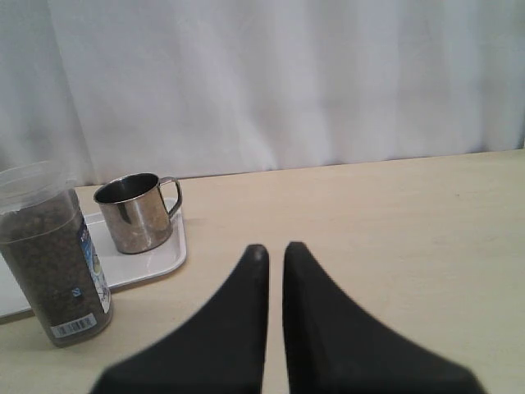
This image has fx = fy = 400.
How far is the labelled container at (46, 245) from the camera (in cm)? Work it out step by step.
Actual size ~ 18.5 cm
Edge pixels: (19, 167), (79, 340)
Apparent size = sqrt((79 - 19)**2 + (340 - 167)**2) = 183 px
Distance from the camera = focal length * actual size / apparent size = 400 * 18.5 / 183 = 40.4 cm
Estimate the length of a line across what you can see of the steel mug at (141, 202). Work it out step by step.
Actual size ~ 11.5 cm
Edge pixels: (129, 175), (160, 244)
Apparent size = sqrt((160 - 129)**2 + (244 - 175)**2) = 76 px
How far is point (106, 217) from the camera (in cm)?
54.2
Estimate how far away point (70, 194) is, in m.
0.389
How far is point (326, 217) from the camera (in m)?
0.592
